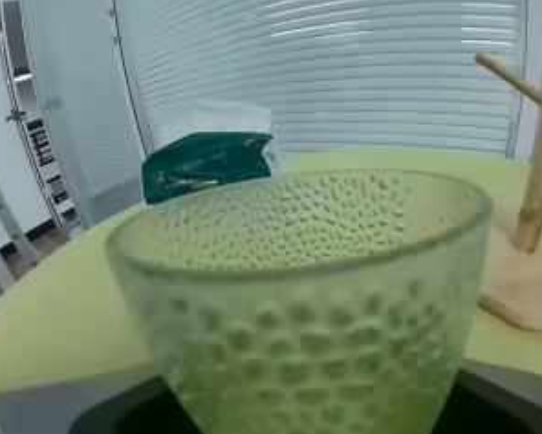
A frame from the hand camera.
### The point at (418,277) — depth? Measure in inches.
around 2 inches

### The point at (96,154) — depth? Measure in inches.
around 48 inches

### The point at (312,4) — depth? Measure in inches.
around 18 inches

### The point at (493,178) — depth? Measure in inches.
around 11 inches

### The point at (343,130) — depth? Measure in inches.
around 22 inches

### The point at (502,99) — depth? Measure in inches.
around 14 inches

